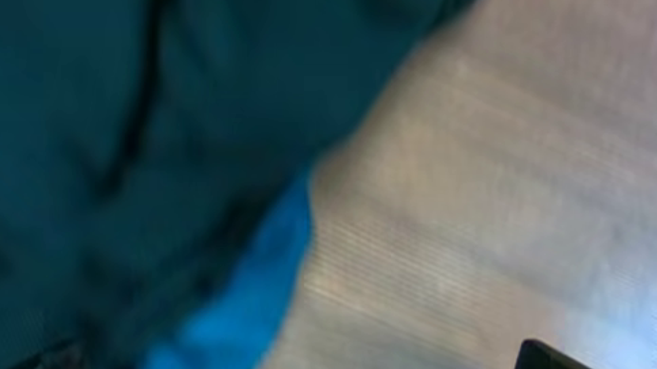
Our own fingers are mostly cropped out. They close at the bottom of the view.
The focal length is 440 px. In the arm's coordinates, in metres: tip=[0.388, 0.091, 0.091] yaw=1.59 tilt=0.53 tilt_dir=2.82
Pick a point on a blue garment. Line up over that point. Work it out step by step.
Blue garment: pixel (197, 368)
Spot straight below the gripper: (264, 300)
Gap right in the picture ≈ -0.024 m
Gap up in the picture ≈ -0.025 m
Picture right, in the arm's axes = (cos(yaw), sin(yaw)) = (cos(1.59), sin(1.59)) = (-0.019, 1.000)
Picture up, in the arm's axes = (-sin(yaw), cos(yaw)) = (-1.000, -0.019)
Move = gap right × picture right + gap up × picture up = -0.024 × (-0.019, 1.000) + (-0.025) × (-1.000, -0.019) = (0.025, -0.024) m
New position = tip + move = (0.388, 0.091) + (0.025, -0.024) = (0.413, 0.067) m
Distance to move = √(0.025² + (-0.024)²) = 0.035 m
Already lined up (within 0.02 m)? 0.035 ≥ 0.02, so no
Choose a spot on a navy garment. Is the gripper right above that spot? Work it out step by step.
Navy garment: pixel (111, 98)
Spot straight below the gripper: (264, 300)
Gap right in the picture ≈ -0.048 m
Gap up in the picture ≈ 0.064 m
Picture right, in the arm's axes = (cos(yaw), sin(yaw)) = (cos(1.59), sin(1.59)) = (-0.019, 1.000)
Picture up, in the arm's axes = (-sin(yaw), cos(yaw)) = (-1.000, -0.019)
Move = gap right × picture right + gap up × picture up = -0.048 × (-0.019, 1.000) + 0.064 × (-1.000, -0.019) = (-0.063, -0.049) m
New position = tip + move = (0.388, 0.091) + (-0.063, -0.049) = (0.325, 0.042) m
Distance to move = √((-0.063)² + (-0.049)²) = 0.080 m
Lined up (within 0.02 m)? 0.080 ≥ 0.02, so no
